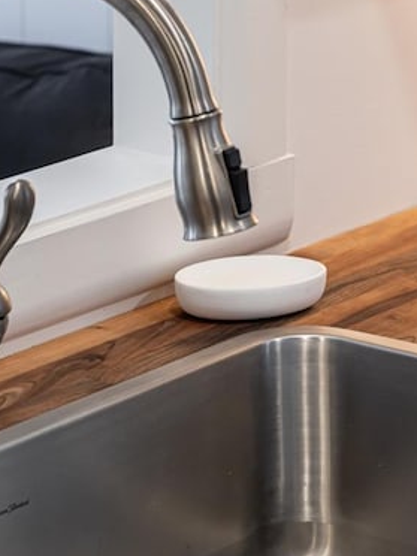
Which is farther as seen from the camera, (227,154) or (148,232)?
(148,232)

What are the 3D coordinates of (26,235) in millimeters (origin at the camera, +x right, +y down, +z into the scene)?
(-145, -34, 1536)

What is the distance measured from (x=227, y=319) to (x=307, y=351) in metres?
0.08

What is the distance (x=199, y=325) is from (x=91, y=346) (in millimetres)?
98

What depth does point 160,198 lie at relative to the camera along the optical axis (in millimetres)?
1656

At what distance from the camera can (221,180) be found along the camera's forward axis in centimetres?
118

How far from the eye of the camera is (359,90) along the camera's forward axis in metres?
1.84

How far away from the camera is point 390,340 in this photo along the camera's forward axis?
157cm

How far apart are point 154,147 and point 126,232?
0.13 m

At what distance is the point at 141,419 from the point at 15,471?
131 mm

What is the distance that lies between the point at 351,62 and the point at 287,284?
0.31 meters

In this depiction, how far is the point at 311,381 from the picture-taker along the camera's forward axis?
1.58m

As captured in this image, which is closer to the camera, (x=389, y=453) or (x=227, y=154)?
(x=227, y=154)

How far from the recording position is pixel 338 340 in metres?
1.57

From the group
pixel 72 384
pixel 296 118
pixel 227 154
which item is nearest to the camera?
pixel 227 154

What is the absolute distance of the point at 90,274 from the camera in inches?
62.9

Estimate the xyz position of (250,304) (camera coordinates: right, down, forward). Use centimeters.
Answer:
(3, 2, 160)

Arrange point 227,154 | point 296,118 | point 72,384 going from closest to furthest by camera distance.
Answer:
point 227,154 → point 72,384 → point 296,118

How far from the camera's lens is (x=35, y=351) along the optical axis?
156 centimetres

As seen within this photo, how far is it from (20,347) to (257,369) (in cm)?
19

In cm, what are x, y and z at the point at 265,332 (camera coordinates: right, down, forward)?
(5, 4, 158)

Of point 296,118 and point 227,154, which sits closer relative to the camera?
point 227,154

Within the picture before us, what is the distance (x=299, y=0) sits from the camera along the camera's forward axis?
175cm
